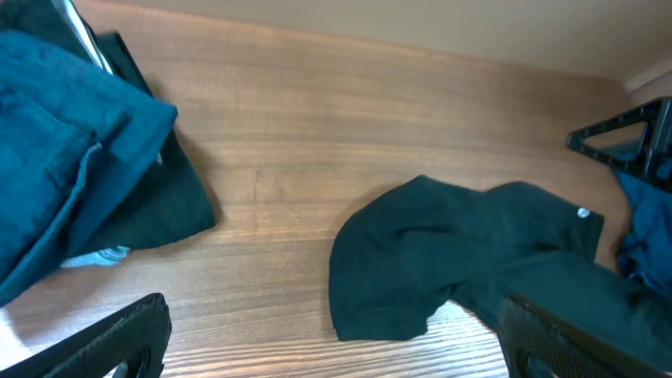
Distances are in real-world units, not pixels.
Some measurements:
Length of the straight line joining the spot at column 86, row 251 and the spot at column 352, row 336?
I'd say 30.1 centimeters.
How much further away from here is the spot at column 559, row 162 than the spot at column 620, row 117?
It's 38.4 centimeters farther away.
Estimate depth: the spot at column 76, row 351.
6.3 centimeters.
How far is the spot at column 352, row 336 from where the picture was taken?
Its depth is about 41.5 centimeters.
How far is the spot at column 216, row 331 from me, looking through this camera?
I'd estimate 37.9 centimeters.
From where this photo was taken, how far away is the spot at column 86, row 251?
Close to 33.0 centimeters.
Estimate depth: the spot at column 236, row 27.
Roughly 56.6 centimeters.
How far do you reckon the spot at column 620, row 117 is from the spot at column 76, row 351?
About 38.8 centimeters, straight-line.
